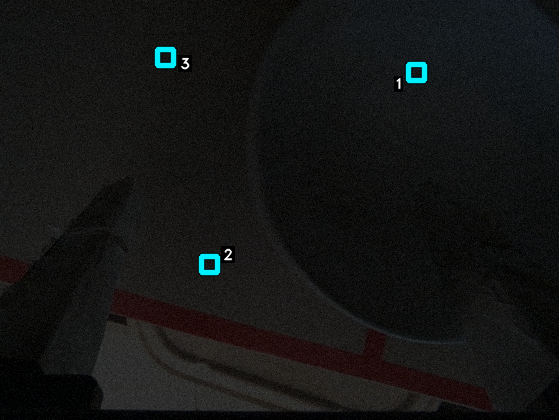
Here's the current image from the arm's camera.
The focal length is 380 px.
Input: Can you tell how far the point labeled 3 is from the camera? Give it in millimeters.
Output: Approximately 154 millimeters
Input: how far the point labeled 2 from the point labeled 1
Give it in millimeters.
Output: Approximately 110 millimeters
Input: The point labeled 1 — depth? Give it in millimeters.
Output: Approximately 151 millimeters
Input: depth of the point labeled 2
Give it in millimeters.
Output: Approximately 152 millimeters
